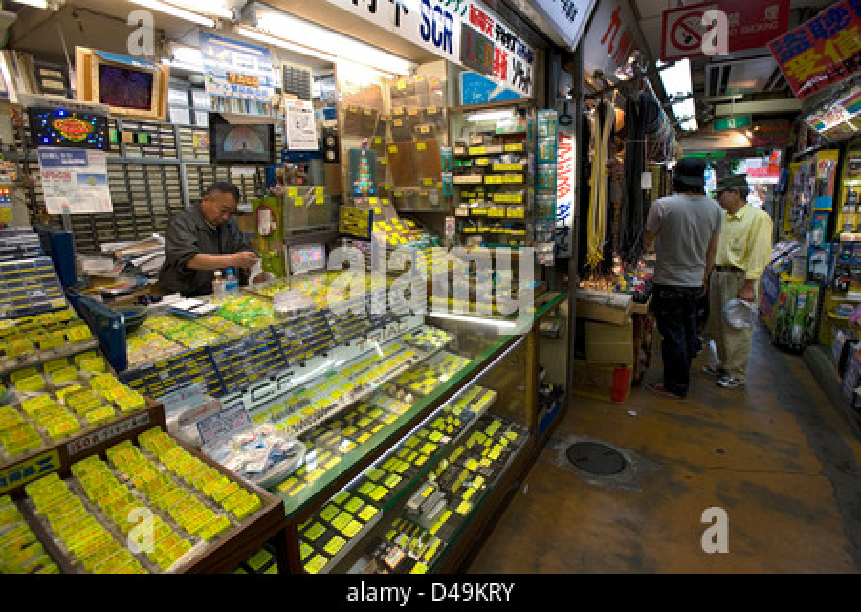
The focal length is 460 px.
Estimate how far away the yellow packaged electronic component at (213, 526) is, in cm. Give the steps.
Endpoints: (202, 536), (228, 518)
Actual size ≈ 7.1 cm
Apparent size = √((228 − 202)² + (536 − 518)²) = 32 px
Depth = focal length × actual size ÷ apparent size = 460 × 7.1 ÷ 32 = 102.1 cm
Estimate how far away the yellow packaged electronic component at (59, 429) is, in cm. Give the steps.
Endpoints: (45, 433), (77, 420)
Actual size ≈ 8.6 cm
Apparent size = √((77 − 45)² + (433 − 420)²) = 35 px
Depth = focal length × actual size ÷ apparent size = 460 × 8.6 ÷ 35 = 113.0 cm
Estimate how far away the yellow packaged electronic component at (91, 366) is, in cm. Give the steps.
Endpoints: (79, 367), (106, 365)
Actual size ≈ 8.3 cm
Apparent size = √((106 − 79)² + (367 − 365)²) = 27 px
Depth = focal length × actual size ÷ apparent size = 460 × 8.3 ÷ 27 = 141.4 cm
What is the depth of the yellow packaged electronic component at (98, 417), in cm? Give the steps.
Endpoints: (85, 421), (114, 410)
Actual size ≈ 8.3 cm
Apparent size = √((114 − 85)² + (421 − 410)²) = 31 px
Depth = focal length × actual size ÷ apparent size = 460 × 8.3 ÷ 31 = 123.2 cm
